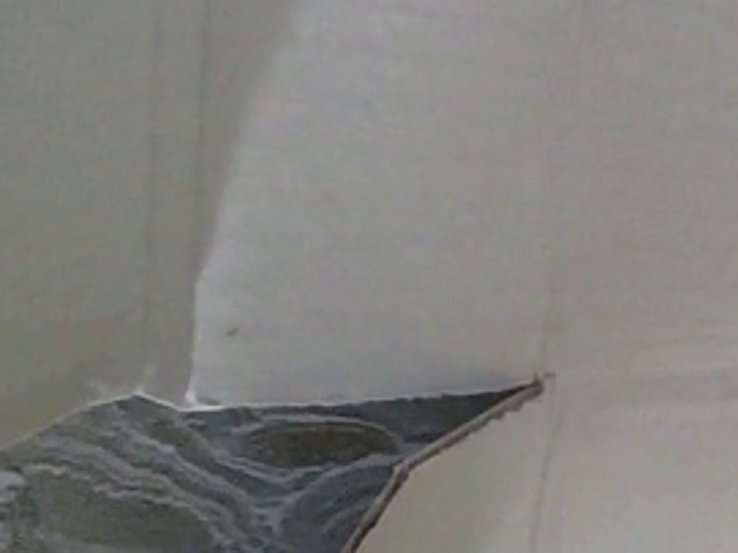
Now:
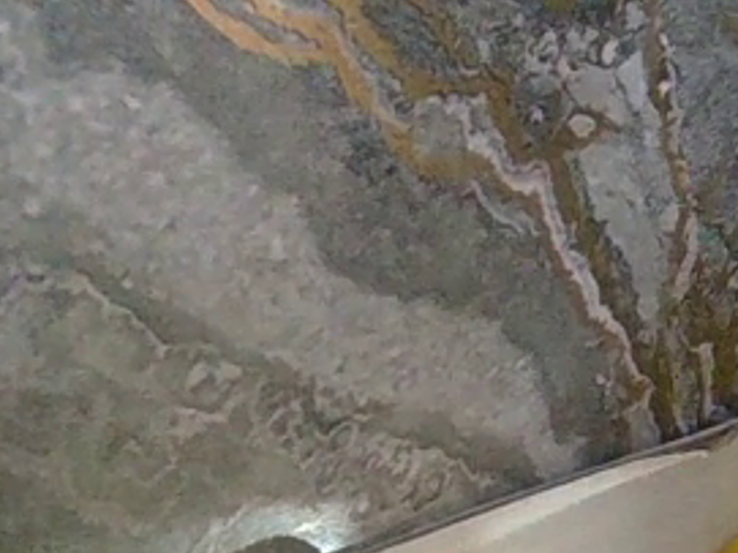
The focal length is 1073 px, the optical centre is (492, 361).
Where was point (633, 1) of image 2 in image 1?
out of view
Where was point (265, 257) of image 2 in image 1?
out of view
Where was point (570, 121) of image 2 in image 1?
out of view
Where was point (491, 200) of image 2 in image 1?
out of view
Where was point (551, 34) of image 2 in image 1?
out of view
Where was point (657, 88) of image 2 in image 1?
out of view
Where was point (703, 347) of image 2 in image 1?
out of view
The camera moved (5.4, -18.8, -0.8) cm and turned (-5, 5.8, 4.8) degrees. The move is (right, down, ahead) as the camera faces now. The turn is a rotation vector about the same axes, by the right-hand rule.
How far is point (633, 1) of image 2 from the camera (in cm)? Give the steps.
Match in image 1: out of view, so can't triangulate
Depth ≈ 10.0 cm
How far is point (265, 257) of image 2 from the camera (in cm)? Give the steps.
Match in image 1: out of view, so can't triangulate
Depth ≈ 8.5 cm
